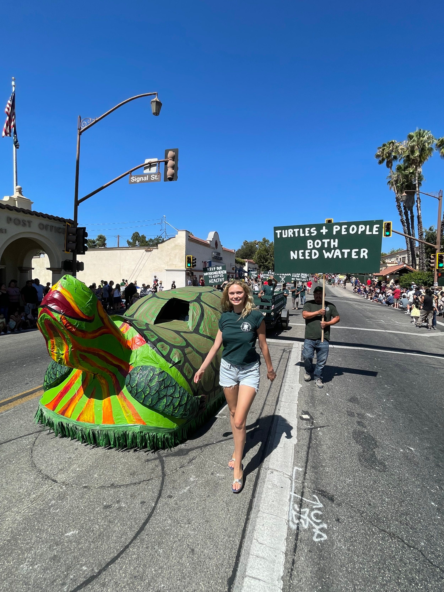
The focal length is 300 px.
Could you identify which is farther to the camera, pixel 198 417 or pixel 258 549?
pixel 198 417

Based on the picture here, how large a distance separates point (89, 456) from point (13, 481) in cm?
62

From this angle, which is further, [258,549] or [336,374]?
[336,374]

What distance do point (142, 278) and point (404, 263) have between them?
4028 centimetres

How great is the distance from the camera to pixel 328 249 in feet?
20.2

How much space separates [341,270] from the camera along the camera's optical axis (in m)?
5.88

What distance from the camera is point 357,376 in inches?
228

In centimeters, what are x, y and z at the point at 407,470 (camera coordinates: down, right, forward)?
(168, 179, 294)

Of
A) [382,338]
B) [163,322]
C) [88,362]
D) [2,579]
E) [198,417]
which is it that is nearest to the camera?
[2,579]

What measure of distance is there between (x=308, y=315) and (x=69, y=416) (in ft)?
12.6

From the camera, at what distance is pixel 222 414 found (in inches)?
157

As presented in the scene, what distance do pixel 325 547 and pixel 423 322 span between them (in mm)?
13985

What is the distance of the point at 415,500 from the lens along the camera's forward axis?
8.32 ft

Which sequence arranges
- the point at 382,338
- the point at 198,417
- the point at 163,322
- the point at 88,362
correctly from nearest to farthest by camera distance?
the point at 88,362, the point at 198,417, the point at 163,322, the point at 382,338

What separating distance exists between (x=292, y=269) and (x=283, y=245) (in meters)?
0.57

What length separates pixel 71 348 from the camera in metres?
2.52

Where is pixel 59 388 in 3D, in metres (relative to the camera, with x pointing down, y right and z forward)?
(1.00, -1.75, 3.28)

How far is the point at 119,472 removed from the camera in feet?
9.05

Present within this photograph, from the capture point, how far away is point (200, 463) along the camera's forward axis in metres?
2.93

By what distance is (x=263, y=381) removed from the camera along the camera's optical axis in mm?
5332

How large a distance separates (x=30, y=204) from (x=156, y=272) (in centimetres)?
1321

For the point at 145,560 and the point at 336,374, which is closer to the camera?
the point at 145,560

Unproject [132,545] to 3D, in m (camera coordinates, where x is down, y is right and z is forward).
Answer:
(1.67, -0.60, 2.04)
